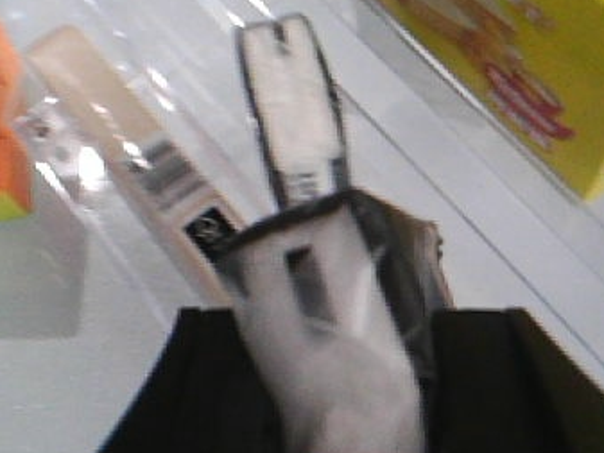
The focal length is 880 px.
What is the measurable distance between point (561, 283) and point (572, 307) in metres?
0.011

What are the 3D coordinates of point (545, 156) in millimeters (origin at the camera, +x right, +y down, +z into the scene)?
(70, -20, 251)

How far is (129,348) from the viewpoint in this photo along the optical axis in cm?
40.1

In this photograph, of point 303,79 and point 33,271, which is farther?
point 33,271

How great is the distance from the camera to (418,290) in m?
0.108

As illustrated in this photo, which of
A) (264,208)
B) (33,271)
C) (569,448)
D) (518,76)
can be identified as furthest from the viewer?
(33,271)

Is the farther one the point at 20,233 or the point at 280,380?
the point at 20,233

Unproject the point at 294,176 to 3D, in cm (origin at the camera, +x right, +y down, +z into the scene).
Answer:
(-0.2, -1.5, 27.0)

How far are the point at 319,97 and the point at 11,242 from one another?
20.9 centimetres

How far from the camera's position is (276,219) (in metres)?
0.112

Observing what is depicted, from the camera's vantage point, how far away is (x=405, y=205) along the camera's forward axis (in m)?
0.419

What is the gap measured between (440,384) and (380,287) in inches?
0.50

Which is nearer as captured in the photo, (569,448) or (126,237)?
(569,448)

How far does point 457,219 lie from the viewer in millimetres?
416

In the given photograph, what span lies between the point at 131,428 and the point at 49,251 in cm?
33.7

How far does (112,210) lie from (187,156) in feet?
0.315

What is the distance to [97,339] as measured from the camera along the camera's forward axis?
404 mm

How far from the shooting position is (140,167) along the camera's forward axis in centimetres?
33.3

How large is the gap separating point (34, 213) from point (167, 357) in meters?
0.335

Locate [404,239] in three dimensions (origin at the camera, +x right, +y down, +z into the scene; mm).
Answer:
(13, 2, 111)

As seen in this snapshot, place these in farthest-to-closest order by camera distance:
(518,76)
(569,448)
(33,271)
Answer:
(33,271) > (518,76) > (569,448)

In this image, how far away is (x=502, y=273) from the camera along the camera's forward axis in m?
0.407

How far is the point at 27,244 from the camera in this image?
0.419 meters
